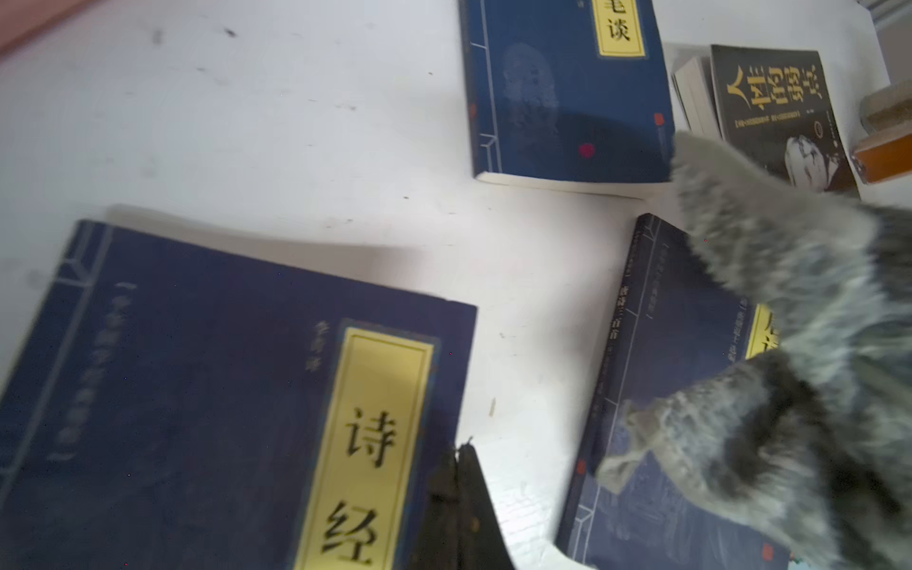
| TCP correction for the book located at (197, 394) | left: 3.2 inches, then up: 0.5 inches |
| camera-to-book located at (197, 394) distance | 3.9 inches |
